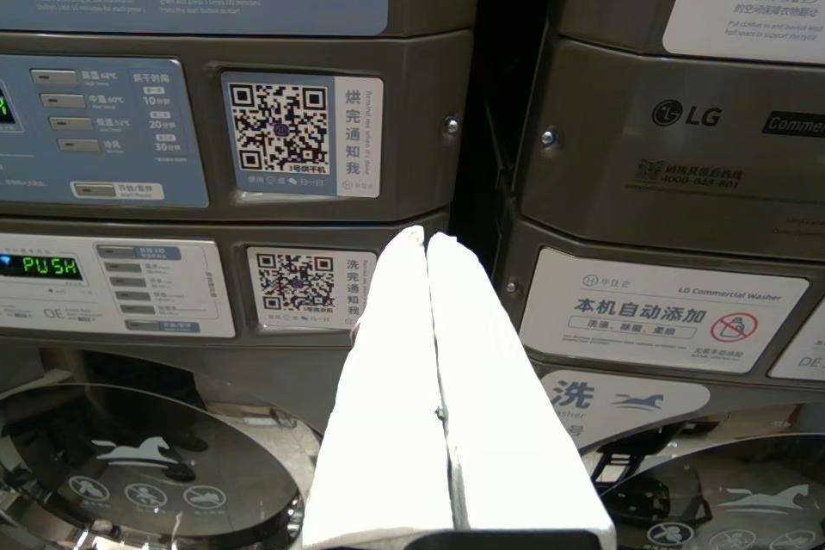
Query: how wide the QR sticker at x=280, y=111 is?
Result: 0.06 metres
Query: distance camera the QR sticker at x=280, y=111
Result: 0.35 metres
